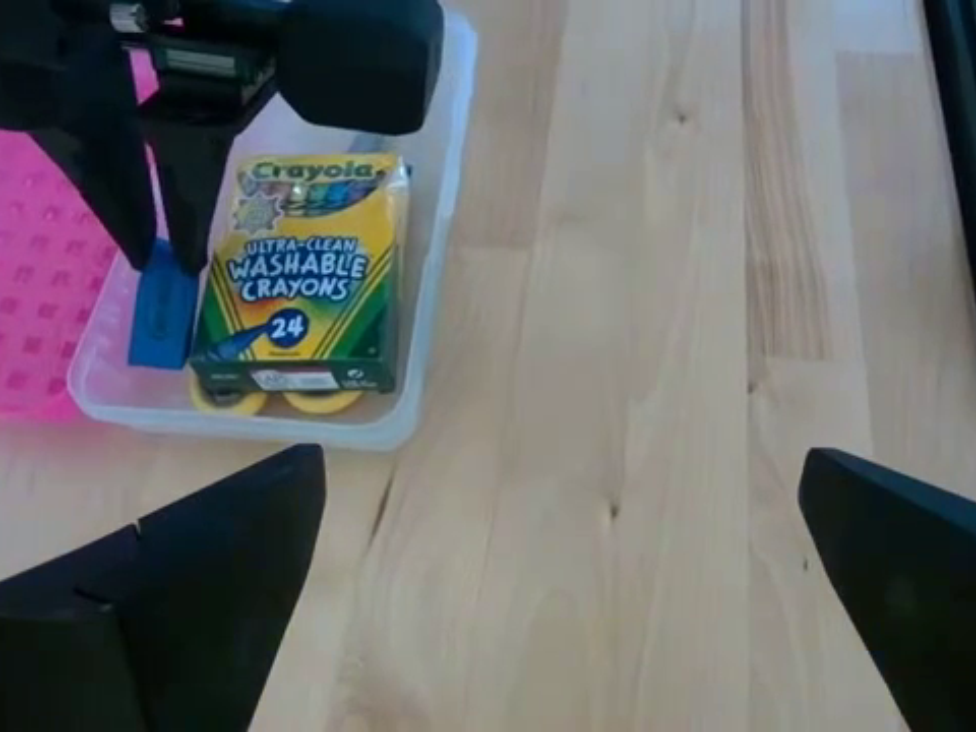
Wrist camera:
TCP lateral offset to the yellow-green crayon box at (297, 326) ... 85 mm to the left
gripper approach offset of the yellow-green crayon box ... 136 mm
